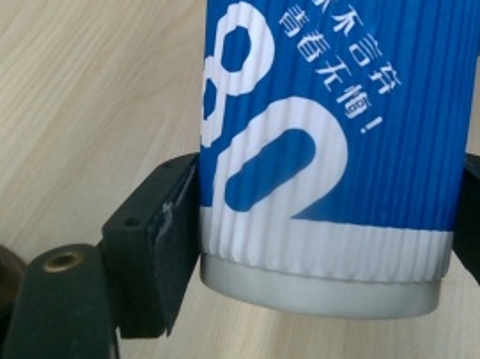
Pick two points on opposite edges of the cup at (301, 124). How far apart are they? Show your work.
Physical size ≈ 5.0 cm
Opposite edges: (202, 121), (466, 131)
Size in the image = sqrt((466 - 202)^2 + (131 - 121)^2) = 264 px
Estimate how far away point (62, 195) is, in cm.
19.8
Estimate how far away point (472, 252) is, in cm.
8.1
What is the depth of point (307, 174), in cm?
6.4
